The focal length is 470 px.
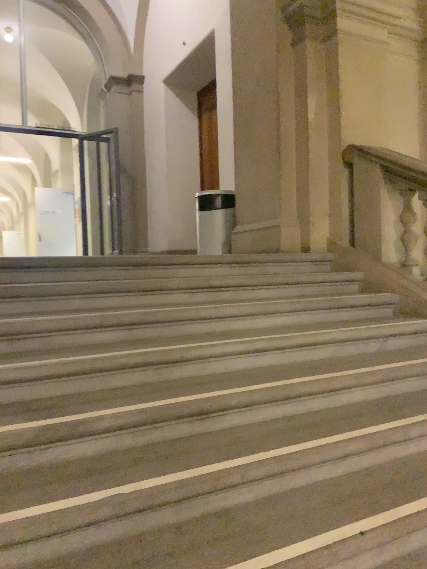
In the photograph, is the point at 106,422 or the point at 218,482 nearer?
the point at 218,482

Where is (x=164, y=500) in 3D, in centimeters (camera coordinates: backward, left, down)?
(-152, 15, 71)

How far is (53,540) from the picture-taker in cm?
138

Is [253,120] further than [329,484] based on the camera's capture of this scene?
Yes

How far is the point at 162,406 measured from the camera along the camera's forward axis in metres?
1.89

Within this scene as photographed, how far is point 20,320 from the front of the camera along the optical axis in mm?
2250

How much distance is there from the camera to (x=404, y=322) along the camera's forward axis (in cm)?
309

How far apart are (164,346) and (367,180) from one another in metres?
2.21

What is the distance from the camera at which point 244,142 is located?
4.33m

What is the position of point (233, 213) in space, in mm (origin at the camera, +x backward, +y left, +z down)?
(-4668, -206, -640)

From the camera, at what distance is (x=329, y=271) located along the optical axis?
3535 mm

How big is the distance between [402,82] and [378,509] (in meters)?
3.81

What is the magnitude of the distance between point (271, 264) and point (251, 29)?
2.23 meters

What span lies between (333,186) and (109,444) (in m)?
2.85

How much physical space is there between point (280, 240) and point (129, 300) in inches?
67.8

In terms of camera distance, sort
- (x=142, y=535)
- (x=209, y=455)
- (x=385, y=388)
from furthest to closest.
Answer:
(x=385, y=388), (x=209, y=455), (x=142, y=535)

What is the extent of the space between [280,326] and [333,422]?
31.3 inches

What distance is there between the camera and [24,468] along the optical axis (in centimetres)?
159

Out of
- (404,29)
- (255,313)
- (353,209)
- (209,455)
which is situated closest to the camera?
(209,455)

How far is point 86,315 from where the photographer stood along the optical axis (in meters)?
2.40

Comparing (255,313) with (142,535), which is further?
(255,313)

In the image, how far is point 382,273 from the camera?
133 inches

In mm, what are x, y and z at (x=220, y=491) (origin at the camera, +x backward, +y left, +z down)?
(-1671, -27, 752)
